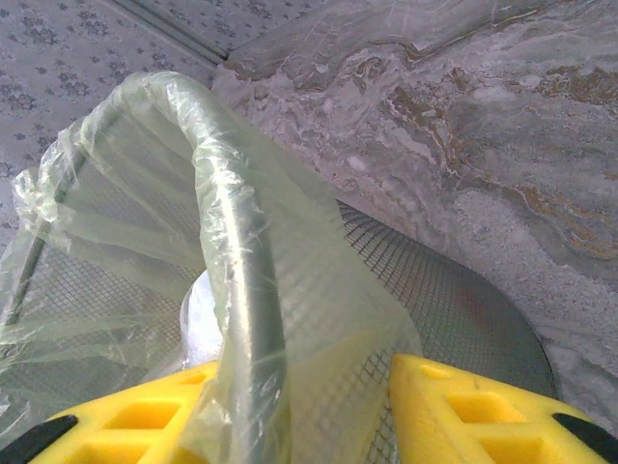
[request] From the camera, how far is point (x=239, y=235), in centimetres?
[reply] 7.5 cm.
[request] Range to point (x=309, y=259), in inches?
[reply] 3.4 in.
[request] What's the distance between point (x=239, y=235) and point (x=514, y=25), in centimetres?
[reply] 38.6 cm.
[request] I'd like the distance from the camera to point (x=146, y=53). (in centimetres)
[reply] 72.5 cm.
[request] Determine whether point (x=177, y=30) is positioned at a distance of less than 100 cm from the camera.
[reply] Yep.
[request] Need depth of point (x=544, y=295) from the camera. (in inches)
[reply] 10.9 in.
